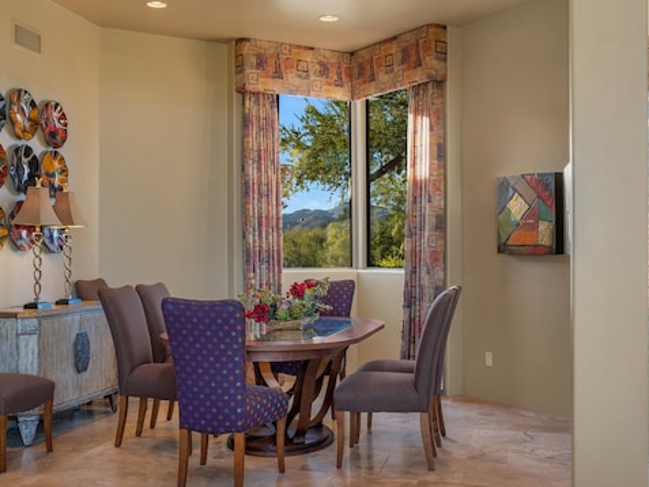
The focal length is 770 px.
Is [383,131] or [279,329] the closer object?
[279,329]

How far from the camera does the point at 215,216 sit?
6.96 m

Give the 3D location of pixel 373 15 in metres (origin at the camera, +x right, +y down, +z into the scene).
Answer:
(0.39, -1.83, 6.22)

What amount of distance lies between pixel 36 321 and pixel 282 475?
1.89 metres

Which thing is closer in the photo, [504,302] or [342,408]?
[342,408]

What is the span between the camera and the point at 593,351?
148 inches

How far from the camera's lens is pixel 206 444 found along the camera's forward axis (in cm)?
435

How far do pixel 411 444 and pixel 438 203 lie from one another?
2.31 meters

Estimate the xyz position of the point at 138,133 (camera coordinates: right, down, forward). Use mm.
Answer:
(-1621, -953, 6613)

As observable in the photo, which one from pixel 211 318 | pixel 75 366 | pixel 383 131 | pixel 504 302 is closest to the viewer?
pixel 211 318

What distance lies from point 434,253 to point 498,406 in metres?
1.32

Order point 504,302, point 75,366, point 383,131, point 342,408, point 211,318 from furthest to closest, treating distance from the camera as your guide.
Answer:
point 383,131, point 504,302, point 75,366, point 342,408, point 211,318

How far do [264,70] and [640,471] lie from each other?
4576 mm

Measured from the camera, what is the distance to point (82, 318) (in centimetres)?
532

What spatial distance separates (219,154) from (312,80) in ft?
3.61

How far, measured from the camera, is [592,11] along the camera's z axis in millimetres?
3788

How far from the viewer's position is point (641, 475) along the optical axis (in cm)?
373

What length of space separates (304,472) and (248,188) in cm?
317

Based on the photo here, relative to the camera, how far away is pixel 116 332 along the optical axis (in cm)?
471

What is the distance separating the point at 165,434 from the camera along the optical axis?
16.7 feet

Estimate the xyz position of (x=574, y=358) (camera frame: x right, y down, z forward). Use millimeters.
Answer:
(1206, 555, 3776)

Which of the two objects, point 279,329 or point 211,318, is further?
point 279,329

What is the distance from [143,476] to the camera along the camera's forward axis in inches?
164
